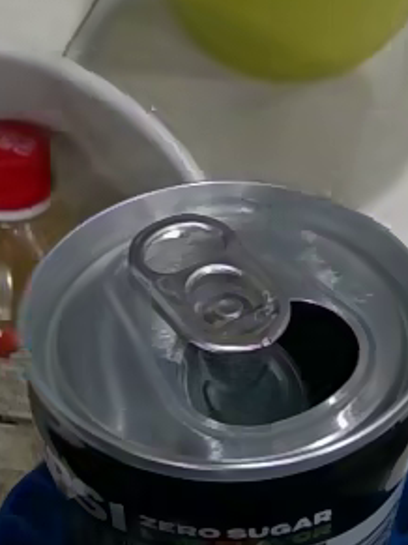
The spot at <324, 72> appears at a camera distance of 0.436 m.
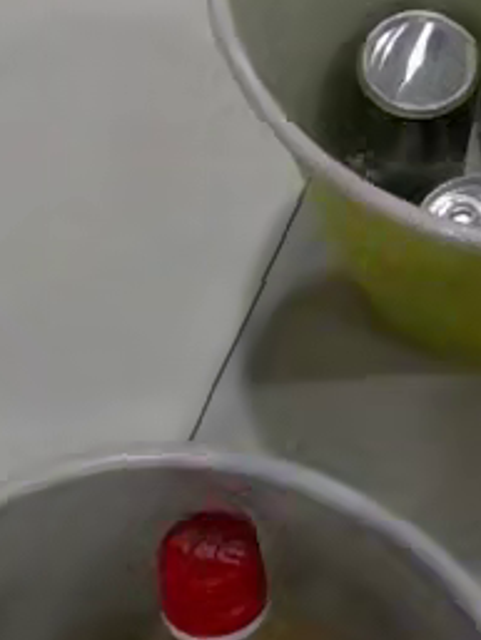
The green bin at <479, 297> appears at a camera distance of 0.327 m.
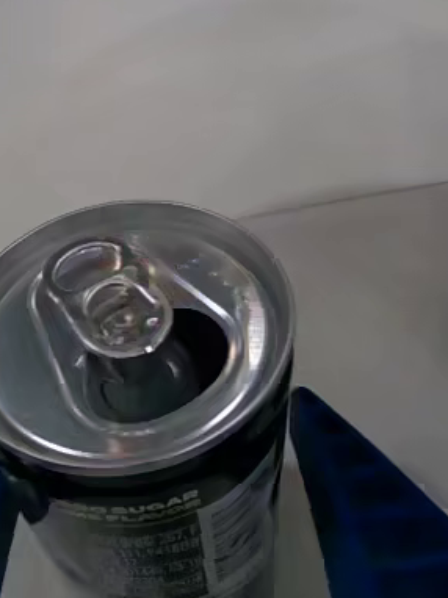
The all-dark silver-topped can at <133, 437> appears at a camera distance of 0.085 m.
